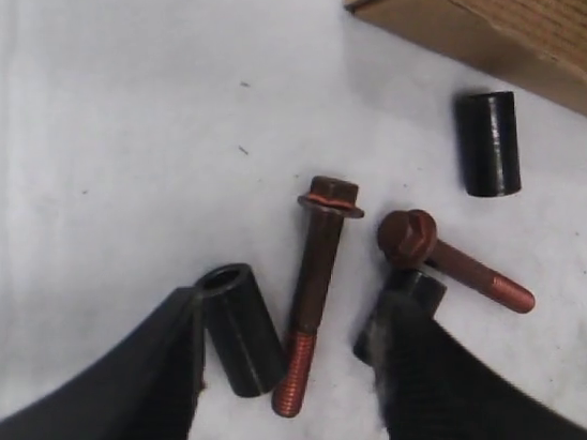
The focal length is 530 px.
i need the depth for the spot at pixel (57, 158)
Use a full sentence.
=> The z-distance from the camera to the spot at pixel (57, 158) is 13.5 cm.
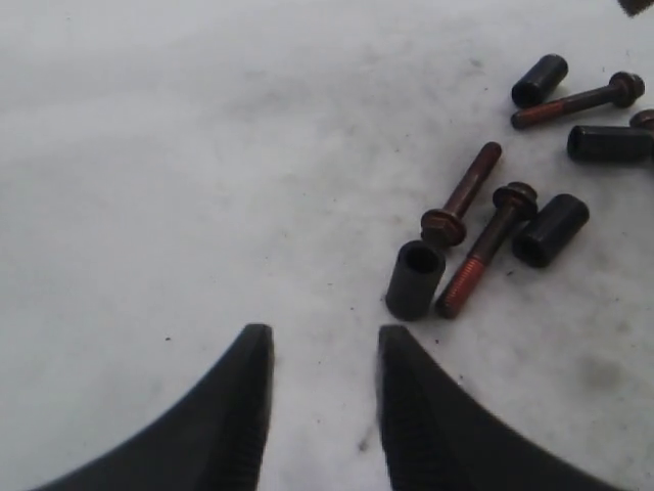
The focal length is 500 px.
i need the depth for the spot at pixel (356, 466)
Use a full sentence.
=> The z-distance from the camera to the spot at pixel (356, 466) is 17.5 cm.
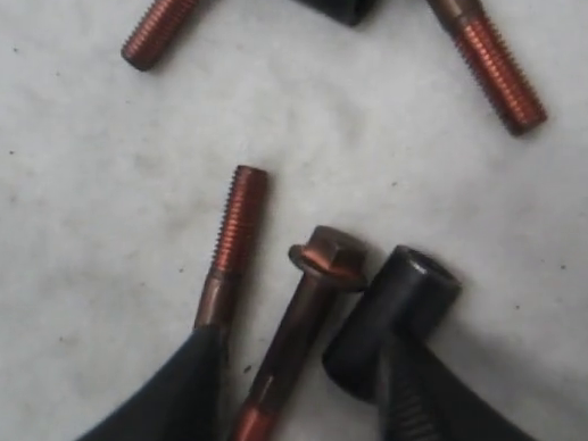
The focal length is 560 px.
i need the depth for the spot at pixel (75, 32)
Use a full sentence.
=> The z-distance from the camera to the spot at pixel (75, 32) is 16.4 cm.
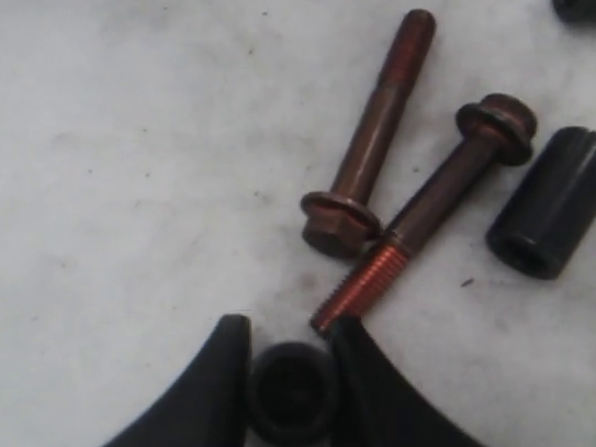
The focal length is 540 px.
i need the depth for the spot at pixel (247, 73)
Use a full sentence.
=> The z-distance from the camera to the spot at pixel (247, 73) is 15.2 cm.
